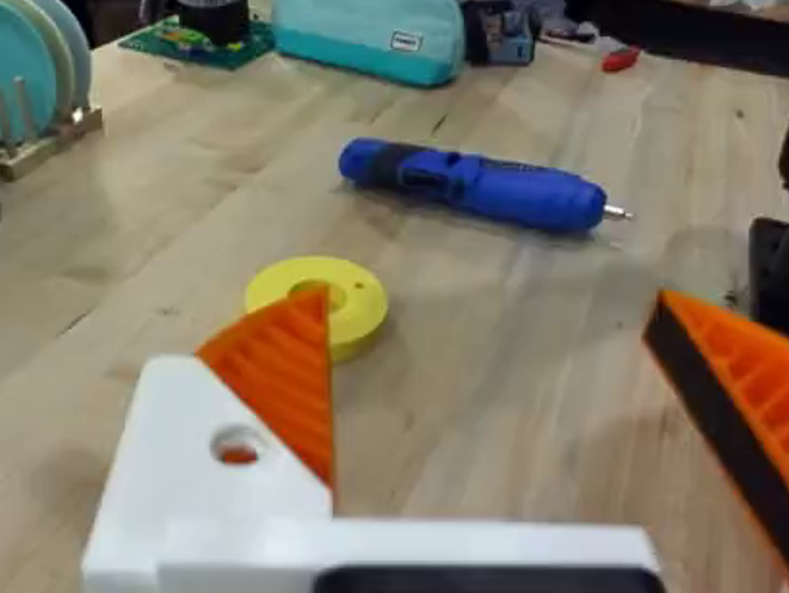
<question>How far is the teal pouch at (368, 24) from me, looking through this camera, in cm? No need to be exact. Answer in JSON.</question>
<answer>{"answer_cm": 76}</answer>
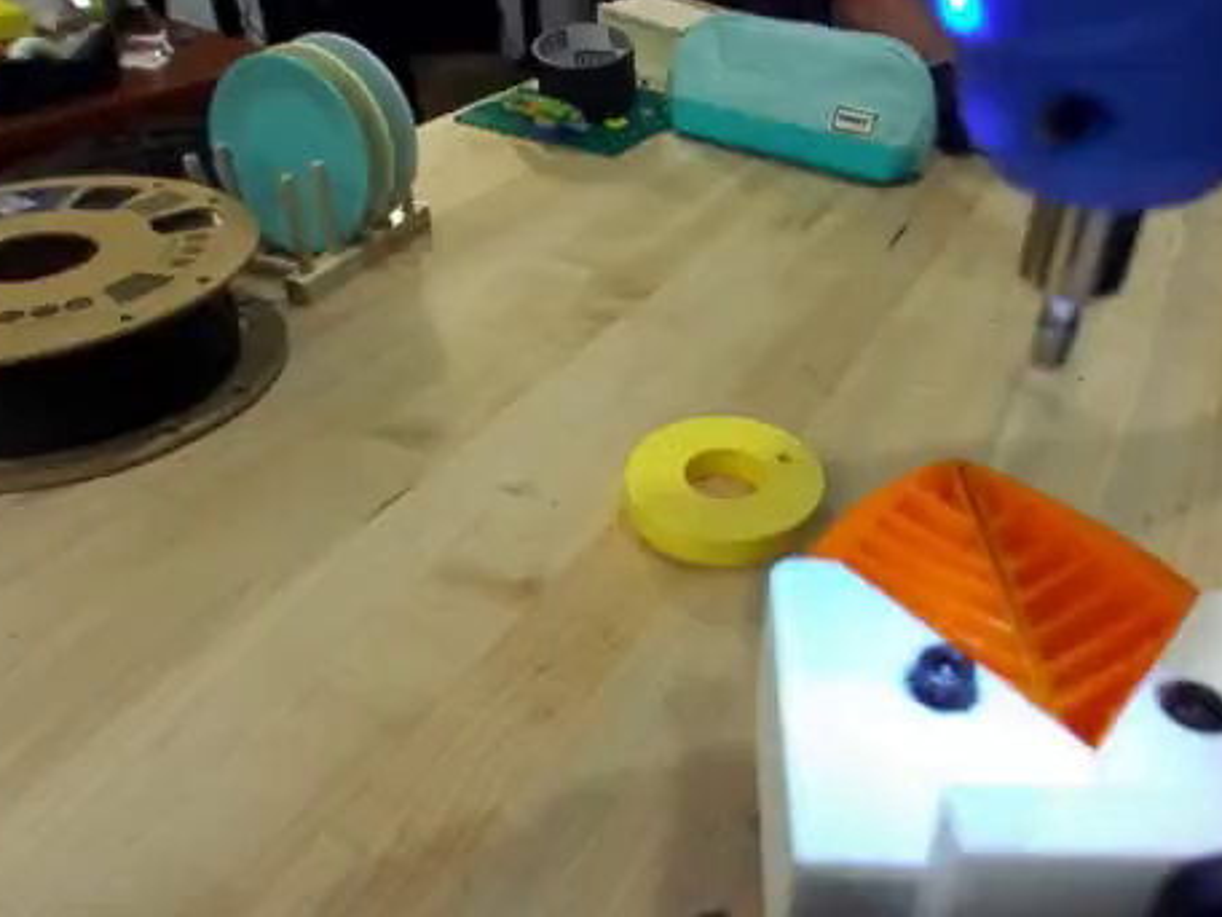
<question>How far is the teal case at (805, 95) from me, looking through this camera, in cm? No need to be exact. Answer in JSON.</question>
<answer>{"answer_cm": 76}</answer>
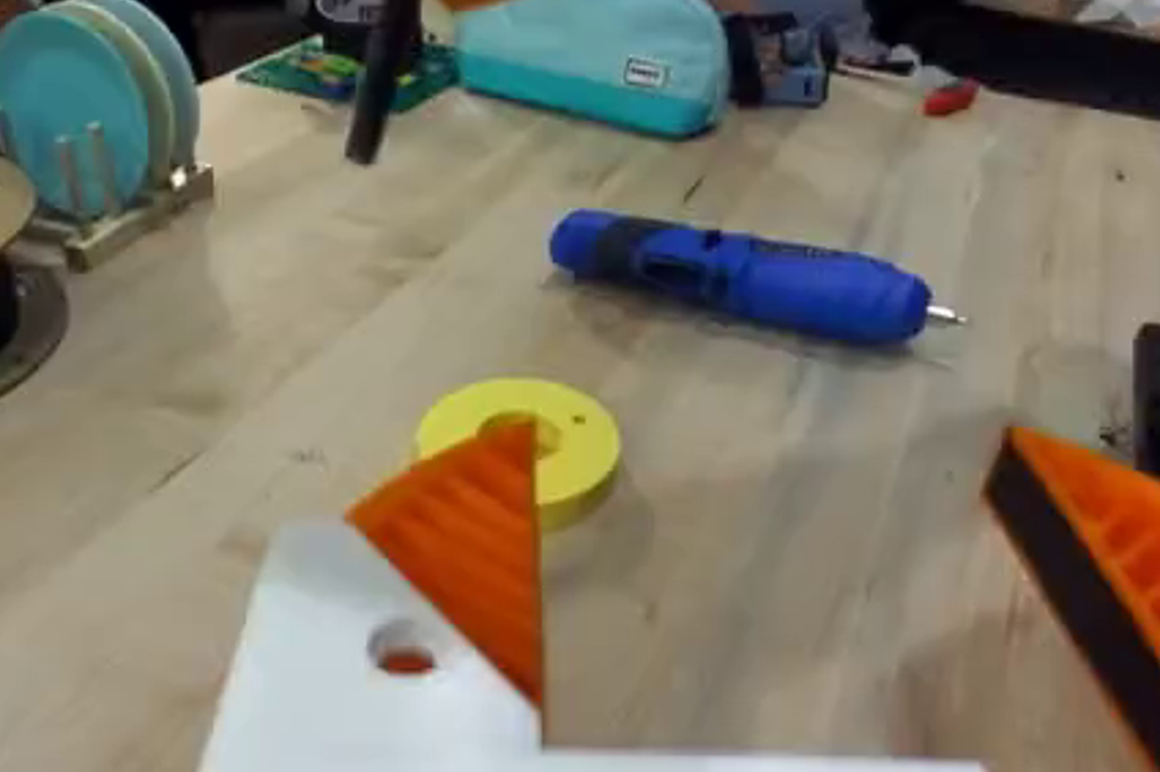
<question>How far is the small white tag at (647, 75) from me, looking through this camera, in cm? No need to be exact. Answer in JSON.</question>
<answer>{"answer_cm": 75}</answer>
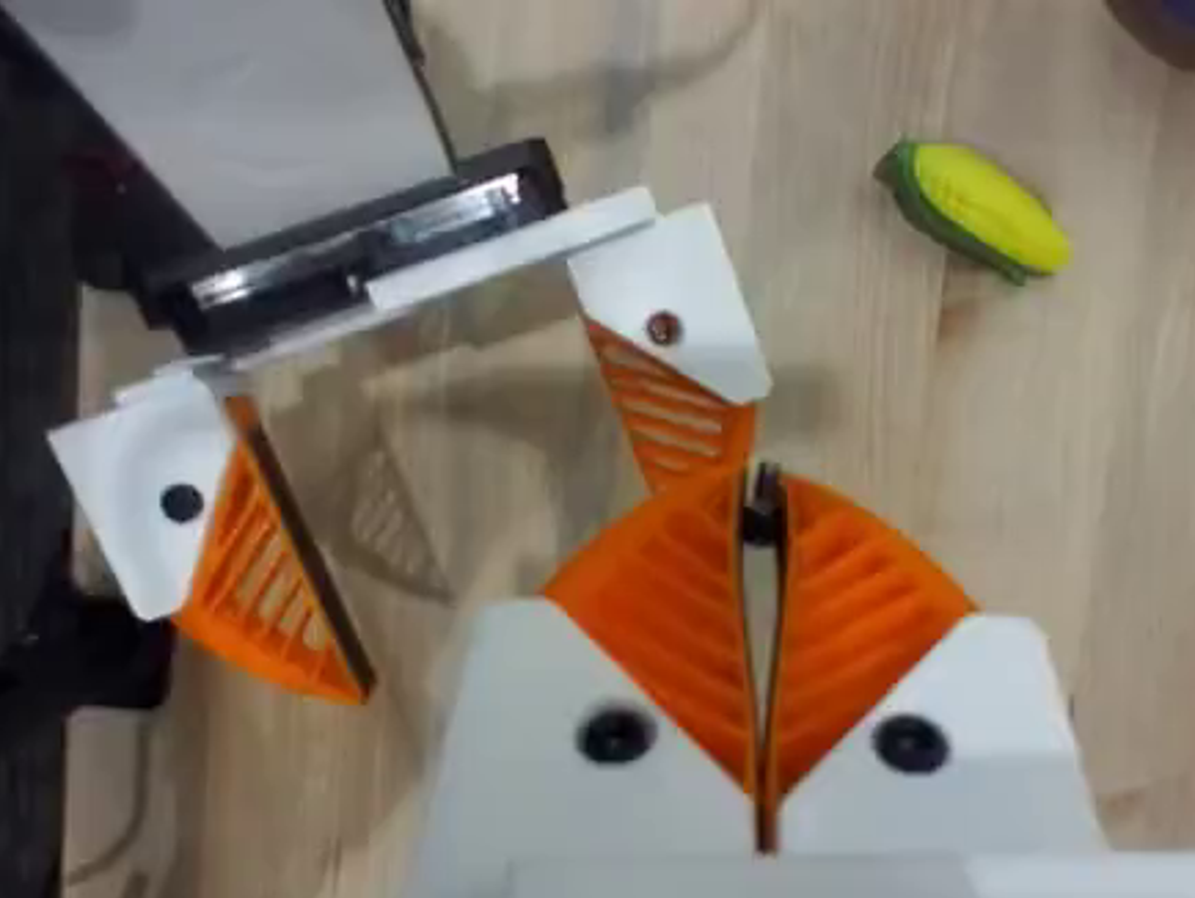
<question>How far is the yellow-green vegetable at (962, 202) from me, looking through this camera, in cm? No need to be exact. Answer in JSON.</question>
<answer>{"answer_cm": 42}</answer>
